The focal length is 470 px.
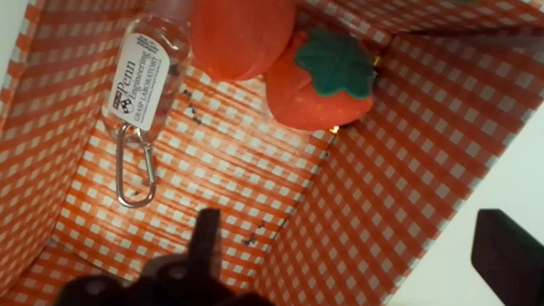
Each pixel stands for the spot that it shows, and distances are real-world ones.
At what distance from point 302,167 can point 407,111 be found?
7.8cm

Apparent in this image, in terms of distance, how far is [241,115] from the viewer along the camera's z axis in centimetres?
27.0

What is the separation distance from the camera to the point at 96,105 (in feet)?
0.832

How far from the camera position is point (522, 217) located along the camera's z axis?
318mm

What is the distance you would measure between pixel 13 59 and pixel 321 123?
0.133 m

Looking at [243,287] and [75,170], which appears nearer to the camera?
[75,170]

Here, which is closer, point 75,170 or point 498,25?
point 498,25

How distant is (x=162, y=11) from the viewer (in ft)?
0.748

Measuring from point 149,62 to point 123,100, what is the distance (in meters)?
0.030

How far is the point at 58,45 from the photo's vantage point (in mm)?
177

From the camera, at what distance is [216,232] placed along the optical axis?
5.41 inches

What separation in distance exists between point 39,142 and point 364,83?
0.151 m

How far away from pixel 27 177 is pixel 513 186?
0.286 meters

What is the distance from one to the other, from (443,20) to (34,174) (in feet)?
0.658

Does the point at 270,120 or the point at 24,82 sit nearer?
the point at 24,82

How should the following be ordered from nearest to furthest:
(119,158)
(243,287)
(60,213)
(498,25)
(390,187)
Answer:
(498,25)
(390,187)
(119,158)
(60,213)
(243,287)

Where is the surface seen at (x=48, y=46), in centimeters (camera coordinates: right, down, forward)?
(-8.2, -3.9, 17.0)

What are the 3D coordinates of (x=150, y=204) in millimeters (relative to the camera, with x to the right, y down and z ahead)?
(-75, 32, 286)

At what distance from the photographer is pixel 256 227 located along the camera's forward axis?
301 millimetres

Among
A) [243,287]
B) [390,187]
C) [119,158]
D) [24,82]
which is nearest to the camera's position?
[24,82]

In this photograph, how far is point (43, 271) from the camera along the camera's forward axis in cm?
27.6

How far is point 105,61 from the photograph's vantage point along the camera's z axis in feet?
0.760

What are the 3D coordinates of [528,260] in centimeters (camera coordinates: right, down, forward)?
(6.9, 2.9, 12.9)
